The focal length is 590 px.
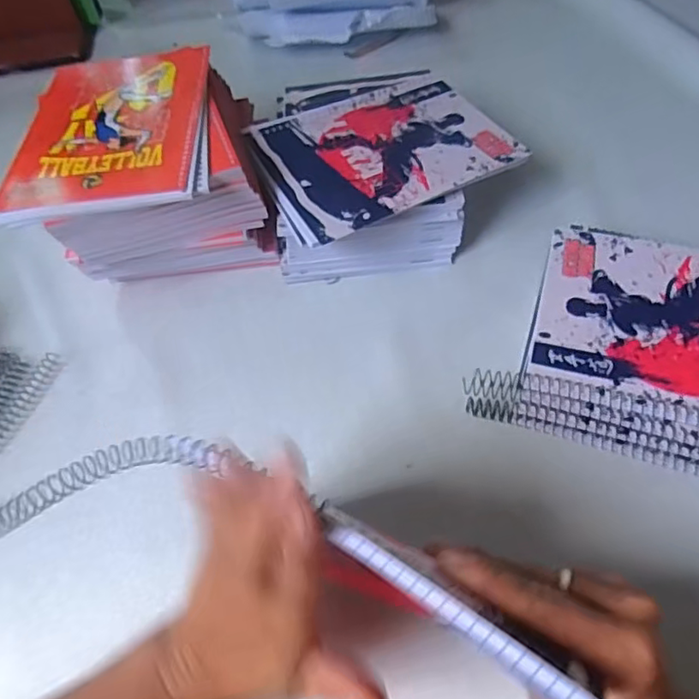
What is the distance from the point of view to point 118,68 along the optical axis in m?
0.528

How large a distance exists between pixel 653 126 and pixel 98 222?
505 mm

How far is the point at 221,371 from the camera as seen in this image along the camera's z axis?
17.83 inches

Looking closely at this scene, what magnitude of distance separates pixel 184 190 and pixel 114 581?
10.43 inches

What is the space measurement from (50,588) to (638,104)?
2.115 feet

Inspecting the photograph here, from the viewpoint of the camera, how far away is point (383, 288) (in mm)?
494

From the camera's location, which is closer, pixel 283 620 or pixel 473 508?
pixel 283 620

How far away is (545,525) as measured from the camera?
1.281 feet

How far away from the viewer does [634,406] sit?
14.48 inches

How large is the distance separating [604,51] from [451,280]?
34.4cm

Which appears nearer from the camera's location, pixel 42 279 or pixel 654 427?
pixel 654 427

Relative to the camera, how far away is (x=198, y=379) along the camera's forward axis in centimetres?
44.9

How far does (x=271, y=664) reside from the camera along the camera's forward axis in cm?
26.5

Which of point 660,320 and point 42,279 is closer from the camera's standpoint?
point 660,320

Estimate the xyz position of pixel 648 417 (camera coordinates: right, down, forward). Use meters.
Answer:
(0.189, 0.043, 0.367)

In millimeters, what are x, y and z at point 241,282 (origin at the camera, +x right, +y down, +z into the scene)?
(-95, -60, 521)

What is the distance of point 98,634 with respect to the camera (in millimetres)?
367

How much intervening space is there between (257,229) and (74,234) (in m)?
0.138

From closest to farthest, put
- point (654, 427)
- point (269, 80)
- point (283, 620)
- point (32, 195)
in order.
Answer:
point (283, 620) < point (654, 427) < point (32, 195) < point (269, 80)

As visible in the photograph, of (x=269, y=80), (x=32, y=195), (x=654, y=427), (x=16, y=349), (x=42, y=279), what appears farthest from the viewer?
(x=269, y=80)

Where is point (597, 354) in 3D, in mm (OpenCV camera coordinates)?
(166, 3, 390)

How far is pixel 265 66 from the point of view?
0.725 metres

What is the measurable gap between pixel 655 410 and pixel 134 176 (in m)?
0.394
